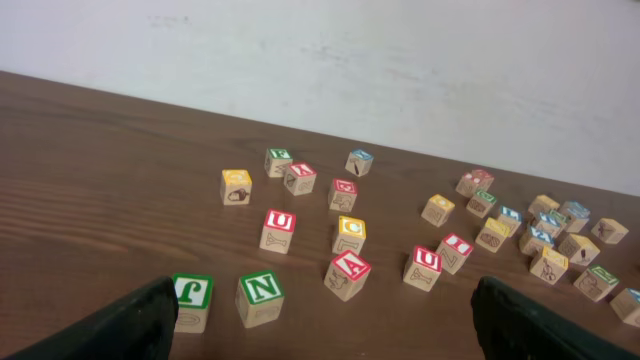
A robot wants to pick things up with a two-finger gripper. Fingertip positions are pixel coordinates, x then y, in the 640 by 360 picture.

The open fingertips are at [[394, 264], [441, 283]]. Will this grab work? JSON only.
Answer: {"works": true}

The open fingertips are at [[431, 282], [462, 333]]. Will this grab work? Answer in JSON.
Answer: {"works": false, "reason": "finger_hits_object"}

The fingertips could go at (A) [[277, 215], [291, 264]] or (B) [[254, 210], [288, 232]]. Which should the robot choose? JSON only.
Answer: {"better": "A", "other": "finger_hits_object"}

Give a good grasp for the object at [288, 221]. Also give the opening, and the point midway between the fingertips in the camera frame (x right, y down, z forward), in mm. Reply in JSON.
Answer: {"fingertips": [[252, 231], [300, 243]], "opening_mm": 52, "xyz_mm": [-49, 60, 343]}

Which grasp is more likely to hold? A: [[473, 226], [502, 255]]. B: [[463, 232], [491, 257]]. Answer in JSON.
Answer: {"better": "A", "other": "slips"}

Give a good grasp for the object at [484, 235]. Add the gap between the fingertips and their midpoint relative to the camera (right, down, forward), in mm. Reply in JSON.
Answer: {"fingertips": [[470, 230], [507, 250]], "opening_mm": 52, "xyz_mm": [227, 82, 443]}

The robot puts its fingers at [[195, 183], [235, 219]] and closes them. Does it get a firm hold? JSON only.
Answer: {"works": false, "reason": "slips"}

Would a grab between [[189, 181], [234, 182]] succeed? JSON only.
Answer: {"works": false, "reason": "finger_hits_object"}

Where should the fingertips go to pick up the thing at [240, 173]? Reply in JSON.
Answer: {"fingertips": [[211, 193], [256, 193]]}

